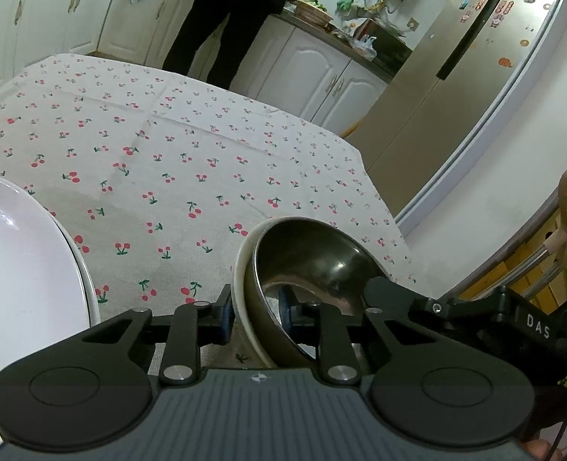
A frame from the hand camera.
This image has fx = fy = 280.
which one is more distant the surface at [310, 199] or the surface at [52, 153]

the surface at [310, 199]

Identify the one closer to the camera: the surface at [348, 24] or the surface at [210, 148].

the surface at [210, 148]

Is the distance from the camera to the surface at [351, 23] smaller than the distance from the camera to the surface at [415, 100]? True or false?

false

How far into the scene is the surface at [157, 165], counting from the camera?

around 21.5 cm

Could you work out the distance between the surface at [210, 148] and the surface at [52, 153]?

around 15.6 cm

